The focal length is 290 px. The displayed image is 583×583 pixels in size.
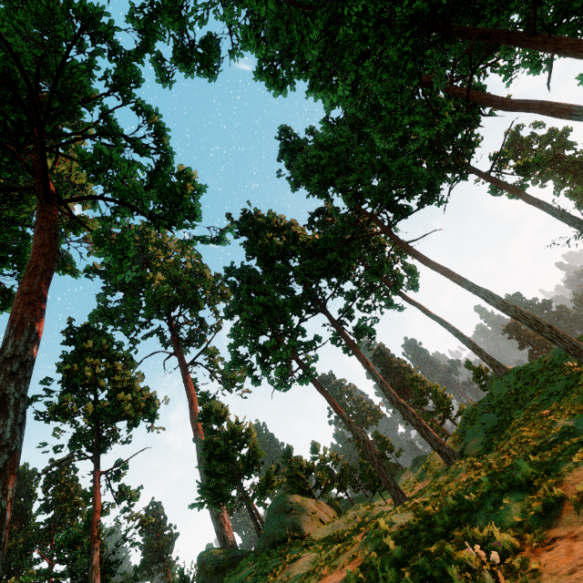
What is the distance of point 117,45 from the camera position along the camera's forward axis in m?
10.4

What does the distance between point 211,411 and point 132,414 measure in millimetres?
7230

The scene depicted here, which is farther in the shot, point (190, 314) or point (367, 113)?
point (190, 314)

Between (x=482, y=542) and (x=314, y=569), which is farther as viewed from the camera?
(x=314, y=569)

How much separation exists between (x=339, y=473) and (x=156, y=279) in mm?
40454

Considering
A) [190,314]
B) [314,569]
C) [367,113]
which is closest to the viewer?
[314,569]

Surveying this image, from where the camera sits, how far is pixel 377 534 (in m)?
10.2

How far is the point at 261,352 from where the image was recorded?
82.8ft

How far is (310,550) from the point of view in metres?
15.9

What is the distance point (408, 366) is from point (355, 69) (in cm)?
5829

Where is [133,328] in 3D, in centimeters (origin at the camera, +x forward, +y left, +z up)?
(3672, 1991, -465)

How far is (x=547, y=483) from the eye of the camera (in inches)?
291

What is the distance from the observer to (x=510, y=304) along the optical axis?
16.4m

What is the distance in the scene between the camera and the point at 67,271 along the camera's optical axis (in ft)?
56.0

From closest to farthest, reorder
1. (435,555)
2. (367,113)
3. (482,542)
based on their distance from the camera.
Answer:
(482,542) < (435,555) < (367,113)

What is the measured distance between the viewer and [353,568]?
30.9 ft

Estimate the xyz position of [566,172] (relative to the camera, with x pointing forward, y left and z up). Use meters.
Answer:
(47.19, -44.46, 19.24)

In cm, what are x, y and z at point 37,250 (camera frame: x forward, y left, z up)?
(762, 663, 106)

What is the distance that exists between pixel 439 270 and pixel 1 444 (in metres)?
20.9

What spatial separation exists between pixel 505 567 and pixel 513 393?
1893cm

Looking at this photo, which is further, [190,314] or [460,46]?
[190,314]

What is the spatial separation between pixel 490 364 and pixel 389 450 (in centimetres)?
2486

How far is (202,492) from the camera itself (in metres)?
25.0
